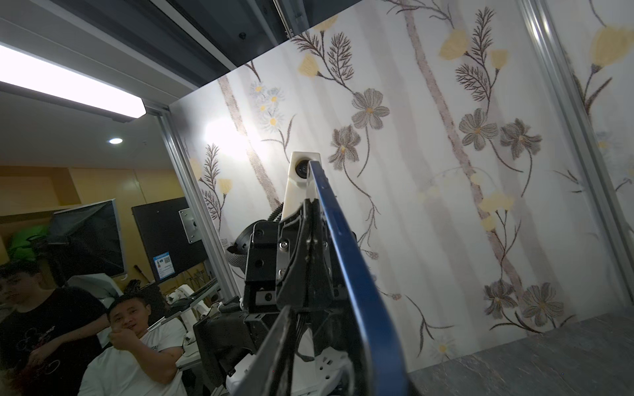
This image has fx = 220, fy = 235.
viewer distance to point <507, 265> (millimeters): 617
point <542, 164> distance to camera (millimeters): 588
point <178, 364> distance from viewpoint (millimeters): 1216
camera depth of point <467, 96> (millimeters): 597
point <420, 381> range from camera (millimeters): 575
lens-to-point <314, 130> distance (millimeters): 653
